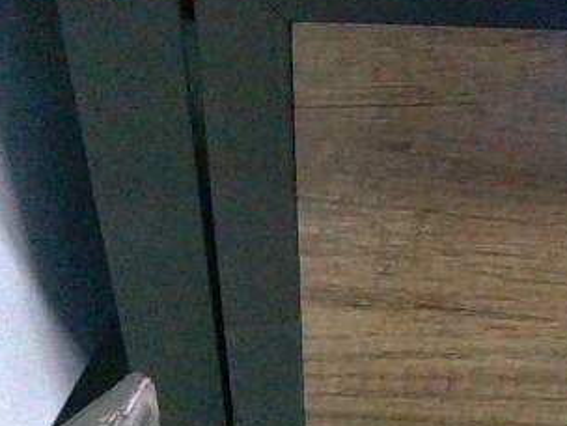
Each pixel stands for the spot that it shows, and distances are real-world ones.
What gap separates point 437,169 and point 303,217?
0.052m

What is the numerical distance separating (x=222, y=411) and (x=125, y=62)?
15.2 cm

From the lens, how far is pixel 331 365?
305 mm

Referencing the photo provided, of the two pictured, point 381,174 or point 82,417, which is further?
point 381,174

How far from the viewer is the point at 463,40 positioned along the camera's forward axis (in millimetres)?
234

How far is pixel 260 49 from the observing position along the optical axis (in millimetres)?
233

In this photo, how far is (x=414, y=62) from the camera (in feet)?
0.787

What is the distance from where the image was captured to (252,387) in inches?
12.09

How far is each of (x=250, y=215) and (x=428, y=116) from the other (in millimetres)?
70

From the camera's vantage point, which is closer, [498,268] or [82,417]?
[82,417]

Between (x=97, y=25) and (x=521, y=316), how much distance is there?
183 mm

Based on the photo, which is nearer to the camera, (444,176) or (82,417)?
(82,417)

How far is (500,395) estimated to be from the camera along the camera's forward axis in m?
0.302

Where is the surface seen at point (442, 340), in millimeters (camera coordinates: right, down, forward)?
(64, 51, 293)

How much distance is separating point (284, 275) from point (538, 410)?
5.01 inches

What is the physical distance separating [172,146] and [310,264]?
66 millimetres

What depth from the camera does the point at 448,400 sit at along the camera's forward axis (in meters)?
0.308

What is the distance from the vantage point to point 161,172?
268 millimetres

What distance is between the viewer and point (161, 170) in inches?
10.54

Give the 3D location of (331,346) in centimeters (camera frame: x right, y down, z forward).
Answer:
(2.0, 5.4, 30.0)

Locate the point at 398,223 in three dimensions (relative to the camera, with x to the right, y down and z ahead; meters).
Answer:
(0.042, 0.004, 0.268)
